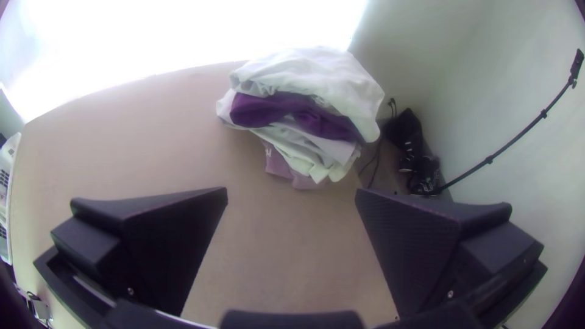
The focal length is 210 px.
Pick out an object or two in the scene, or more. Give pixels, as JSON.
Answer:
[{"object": "thin black pole", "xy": [515, 139]}, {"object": "pale wall", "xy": [488, 80]}]

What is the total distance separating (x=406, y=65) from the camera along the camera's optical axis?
3.444ft

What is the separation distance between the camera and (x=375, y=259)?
334mm

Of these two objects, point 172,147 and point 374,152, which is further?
point 374,152

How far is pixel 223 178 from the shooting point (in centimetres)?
37.5

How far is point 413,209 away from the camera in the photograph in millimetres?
60

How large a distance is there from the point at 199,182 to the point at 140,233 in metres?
0.35

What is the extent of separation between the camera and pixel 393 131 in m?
1.58

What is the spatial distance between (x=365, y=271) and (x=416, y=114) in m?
1.60

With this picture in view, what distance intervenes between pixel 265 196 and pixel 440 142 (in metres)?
1.57

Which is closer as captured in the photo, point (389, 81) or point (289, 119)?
point (289, 119)

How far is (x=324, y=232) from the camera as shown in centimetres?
35.2

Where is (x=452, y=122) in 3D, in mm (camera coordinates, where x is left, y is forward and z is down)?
(-1173, 1215, -125)

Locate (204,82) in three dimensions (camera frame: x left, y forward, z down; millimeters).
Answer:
(229, 492, -147)

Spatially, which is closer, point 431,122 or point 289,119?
point 289,119

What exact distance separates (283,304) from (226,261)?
12.1cm

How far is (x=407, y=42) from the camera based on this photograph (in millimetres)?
891

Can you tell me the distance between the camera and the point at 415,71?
1.11 meters
